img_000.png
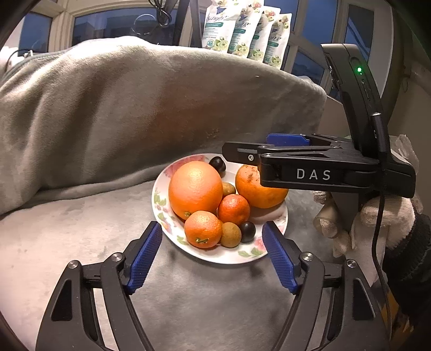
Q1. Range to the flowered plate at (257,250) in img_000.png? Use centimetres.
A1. 16.1

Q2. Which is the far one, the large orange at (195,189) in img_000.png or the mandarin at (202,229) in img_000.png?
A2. large orange

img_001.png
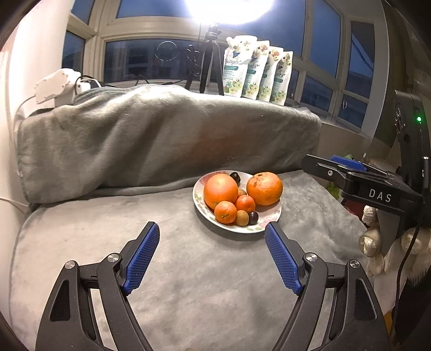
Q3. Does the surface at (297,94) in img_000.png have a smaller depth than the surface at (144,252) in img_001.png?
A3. no

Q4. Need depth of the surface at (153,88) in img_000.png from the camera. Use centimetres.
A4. 16.1

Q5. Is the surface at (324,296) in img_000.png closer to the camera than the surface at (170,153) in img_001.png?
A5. yes

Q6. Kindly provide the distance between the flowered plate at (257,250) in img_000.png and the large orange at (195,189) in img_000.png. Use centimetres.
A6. 9.3

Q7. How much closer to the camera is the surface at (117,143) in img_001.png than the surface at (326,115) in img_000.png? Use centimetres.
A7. 13.7

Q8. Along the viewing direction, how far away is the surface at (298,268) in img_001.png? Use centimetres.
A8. 6.8

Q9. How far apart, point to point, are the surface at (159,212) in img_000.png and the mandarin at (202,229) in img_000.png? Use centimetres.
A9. 5.9

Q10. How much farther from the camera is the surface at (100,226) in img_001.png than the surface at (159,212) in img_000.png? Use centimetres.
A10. 6.6

